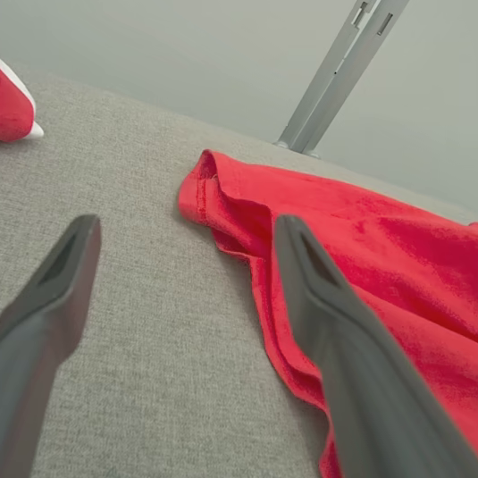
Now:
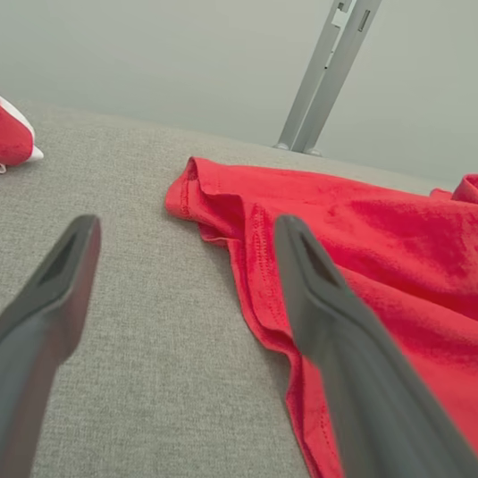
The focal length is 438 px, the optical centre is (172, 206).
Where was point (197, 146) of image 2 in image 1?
[209, 138]
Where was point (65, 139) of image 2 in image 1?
[67, 116]
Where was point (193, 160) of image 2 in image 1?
[209, 154]
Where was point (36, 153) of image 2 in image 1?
[35, 129]
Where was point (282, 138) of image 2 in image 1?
[283, 137]
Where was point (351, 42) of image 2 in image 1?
[368, 45]
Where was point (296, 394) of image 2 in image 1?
[334, 458]
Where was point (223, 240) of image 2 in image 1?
[245, 256]
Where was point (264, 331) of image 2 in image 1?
[295, 374]
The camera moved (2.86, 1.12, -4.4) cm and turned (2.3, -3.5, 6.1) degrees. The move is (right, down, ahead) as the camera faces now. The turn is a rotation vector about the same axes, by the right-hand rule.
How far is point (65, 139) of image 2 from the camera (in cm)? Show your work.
In image 1: (67, 116)
Lens distortion: small
Corrected for the turn = (67, 116) rotated by (-2.3, 3.5, -6.1) degrees = (88, 145)
Parallax in x = 88 - 65 = 23 px
Pixels from centre = 88 - 172 = -84 px
Depth = (focal length × move right - pixels from centre × move ahead) / parallax = (438 × 2.86 - (-84) × (-4.4)) / 23 = (1252.68 - 369.6) / 23 = 883.08 / 23 = 38.4 cm
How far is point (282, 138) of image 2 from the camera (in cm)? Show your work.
In image 1: (283, 137)
Lens distortion: small
Corrected for the turn = (283, 137) rotated by (-2.3, 3.5, -6.1) degrees = (304, 141)
Parallax in x = 304 - 282 = 22 px
Pixels from centre = 304 - 172 = 132 px
Depth = (focal length × move right - pixels from centre × move ahead) / parallax = (438 × 2.86 - 132 × (-4.4)) / 22 = (1252.68 - (-580.8)) / 22 = 1833.48 / 22 = 83.3 cm
